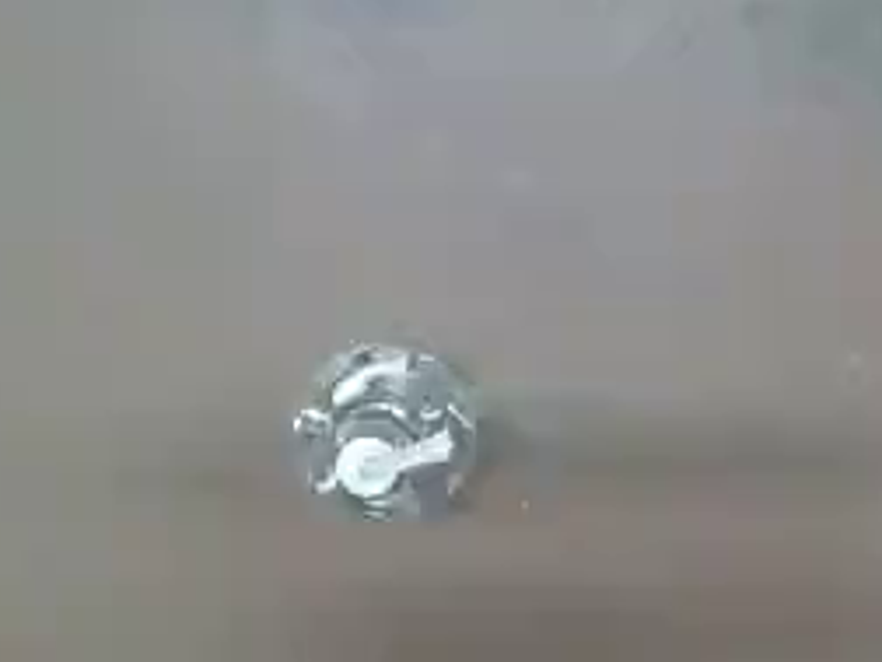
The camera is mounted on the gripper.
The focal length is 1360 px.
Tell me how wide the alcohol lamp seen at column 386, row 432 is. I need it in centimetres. Maybe 8.1 cm.
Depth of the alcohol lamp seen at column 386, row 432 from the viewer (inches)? Its depth is about 23.7 in.
